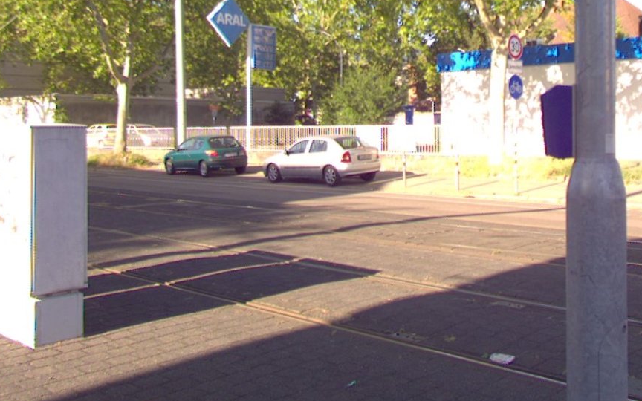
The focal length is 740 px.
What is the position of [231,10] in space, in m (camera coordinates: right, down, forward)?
(-3.68, -7.72, 30.74)

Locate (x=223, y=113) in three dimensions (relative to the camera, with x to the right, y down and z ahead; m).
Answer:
(-6.73, -5.98, 52.52)

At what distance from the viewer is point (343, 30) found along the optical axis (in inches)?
2137

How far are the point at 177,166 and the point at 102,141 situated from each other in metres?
14.1

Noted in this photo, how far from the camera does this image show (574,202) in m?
15.9

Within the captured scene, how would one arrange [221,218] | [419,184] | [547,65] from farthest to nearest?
[547,65]
[419,184]
[221,218]

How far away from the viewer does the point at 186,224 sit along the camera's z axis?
36.7 feet

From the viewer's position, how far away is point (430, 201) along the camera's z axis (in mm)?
16063

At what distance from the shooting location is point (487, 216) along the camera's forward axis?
1216 centimetres

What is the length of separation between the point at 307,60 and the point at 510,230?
1909 inches

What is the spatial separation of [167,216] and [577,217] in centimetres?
682

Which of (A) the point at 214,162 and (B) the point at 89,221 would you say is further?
(A) the point at 214,162

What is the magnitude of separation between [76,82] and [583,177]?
63148mm

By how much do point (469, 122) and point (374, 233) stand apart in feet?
61.4

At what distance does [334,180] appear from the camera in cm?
2133

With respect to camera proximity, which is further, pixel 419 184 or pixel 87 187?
pixel 419 184

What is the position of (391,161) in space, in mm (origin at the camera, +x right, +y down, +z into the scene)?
(2463, -1299, 25266)

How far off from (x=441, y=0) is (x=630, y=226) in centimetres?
1576

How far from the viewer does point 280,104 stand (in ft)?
194

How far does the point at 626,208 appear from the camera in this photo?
14955 mm

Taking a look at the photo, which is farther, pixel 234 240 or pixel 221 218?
pixel 221 218

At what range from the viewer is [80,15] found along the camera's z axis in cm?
3661

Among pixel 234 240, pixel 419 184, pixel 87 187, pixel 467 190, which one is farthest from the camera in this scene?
pixel 419 184
